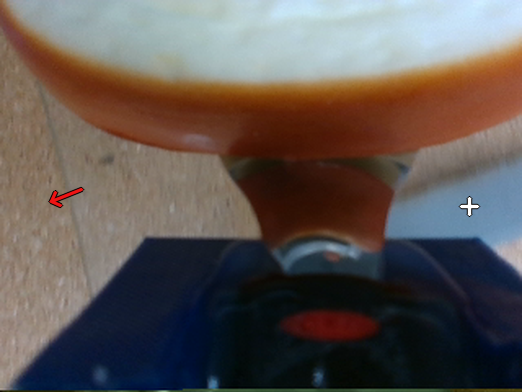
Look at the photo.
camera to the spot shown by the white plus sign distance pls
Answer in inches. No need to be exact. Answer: approximately 9 inches
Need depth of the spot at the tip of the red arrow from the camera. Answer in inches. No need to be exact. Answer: approximately 9 inches
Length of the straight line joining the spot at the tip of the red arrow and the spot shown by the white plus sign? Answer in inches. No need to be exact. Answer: approximately 8 inches
